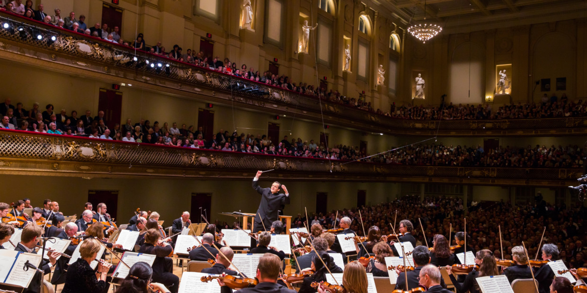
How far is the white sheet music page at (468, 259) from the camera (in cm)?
787.9
